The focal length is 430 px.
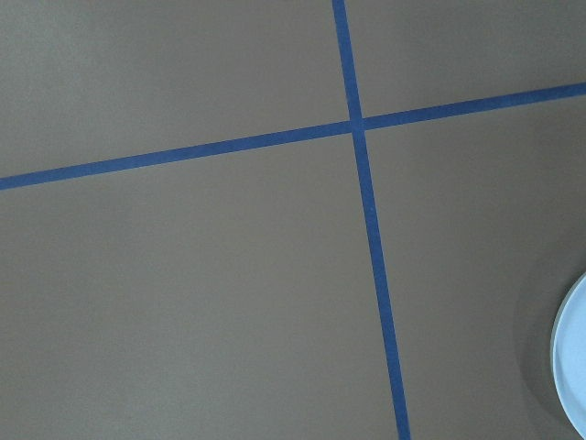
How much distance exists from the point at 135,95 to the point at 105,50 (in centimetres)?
4.5

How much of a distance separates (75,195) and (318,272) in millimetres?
210

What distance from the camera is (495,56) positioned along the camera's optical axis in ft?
1.093

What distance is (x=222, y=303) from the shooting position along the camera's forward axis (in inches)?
13.71

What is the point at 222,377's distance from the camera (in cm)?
35.0

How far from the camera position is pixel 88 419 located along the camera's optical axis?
0.356 meters

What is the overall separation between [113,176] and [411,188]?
9.54 inches

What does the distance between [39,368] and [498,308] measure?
38.0 centimetres

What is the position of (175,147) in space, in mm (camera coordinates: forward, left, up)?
(347, 96, 61)

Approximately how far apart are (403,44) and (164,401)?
0.348 metres

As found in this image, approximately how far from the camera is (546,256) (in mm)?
334

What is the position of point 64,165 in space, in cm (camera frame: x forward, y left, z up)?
(35.2, 18.9, 4.7)

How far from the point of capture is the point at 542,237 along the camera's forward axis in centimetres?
33.4

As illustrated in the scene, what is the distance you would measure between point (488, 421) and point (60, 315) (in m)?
0.360

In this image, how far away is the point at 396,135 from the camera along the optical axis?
33.8cm

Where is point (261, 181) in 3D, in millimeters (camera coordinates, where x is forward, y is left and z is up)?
(344, 26, 34)

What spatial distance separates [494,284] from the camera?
337mm

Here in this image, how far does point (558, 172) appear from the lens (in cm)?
33.3
